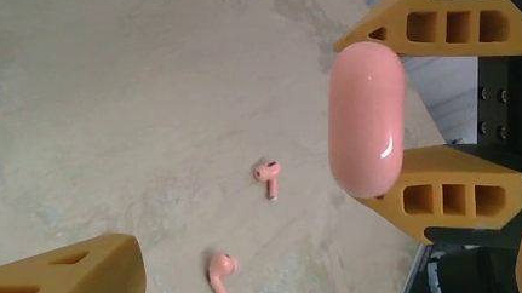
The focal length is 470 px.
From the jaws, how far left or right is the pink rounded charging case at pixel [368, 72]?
Right: 1.1 centimetres.
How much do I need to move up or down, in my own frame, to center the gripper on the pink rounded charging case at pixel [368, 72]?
Up: 1.9 centimetres.
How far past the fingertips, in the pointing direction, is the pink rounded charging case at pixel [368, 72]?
4.4 centimetres.
